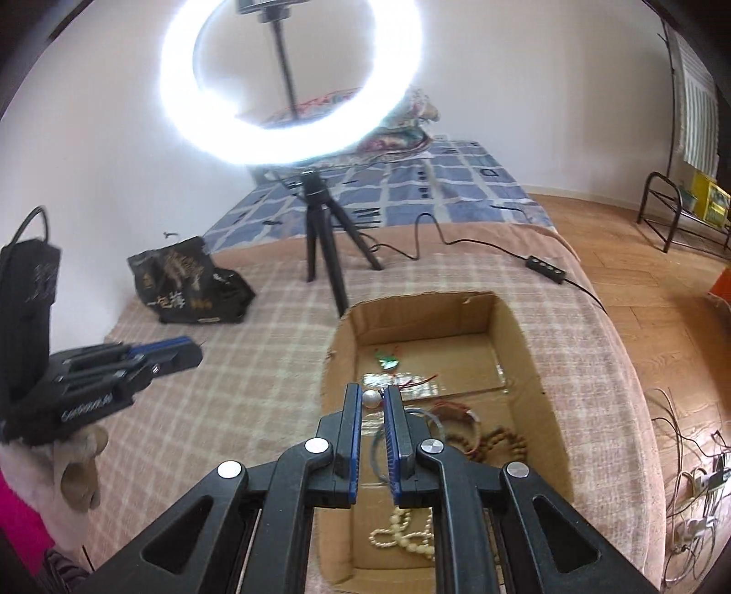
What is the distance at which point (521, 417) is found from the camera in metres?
0.216

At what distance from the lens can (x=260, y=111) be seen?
99.6cm

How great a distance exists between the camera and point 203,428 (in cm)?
27.7

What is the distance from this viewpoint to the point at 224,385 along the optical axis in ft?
1.050

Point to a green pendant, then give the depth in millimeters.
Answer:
[387, 361], 300 millimeters

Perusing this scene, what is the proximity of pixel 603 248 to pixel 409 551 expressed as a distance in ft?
4.489

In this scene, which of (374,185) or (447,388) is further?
(374,185)

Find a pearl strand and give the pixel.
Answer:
[399,534]

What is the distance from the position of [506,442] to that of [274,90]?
1691mm

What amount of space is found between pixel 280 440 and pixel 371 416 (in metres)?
0.097

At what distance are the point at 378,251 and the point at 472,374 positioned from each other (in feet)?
0.930

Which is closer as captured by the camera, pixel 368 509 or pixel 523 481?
pixel 523 481

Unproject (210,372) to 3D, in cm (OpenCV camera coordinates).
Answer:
(-21.7, 7.5, 34.1)

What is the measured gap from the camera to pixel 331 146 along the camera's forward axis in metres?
0.250

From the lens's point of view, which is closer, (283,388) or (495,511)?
(495,511)

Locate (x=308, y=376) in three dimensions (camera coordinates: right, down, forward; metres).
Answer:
(-0.068, 0.068, 0.314)

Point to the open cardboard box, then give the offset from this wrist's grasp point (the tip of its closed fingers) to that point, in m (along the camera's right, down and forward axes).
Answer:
(331, 379), offset (-0.032, 0.018, 0.112)

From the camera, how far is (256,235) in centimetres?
65.1

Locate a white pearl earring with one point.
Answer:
(370, 399)

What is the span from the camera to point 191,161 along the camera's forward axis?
0.686 m

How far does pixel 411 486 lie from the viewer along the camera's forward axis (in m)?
0.064
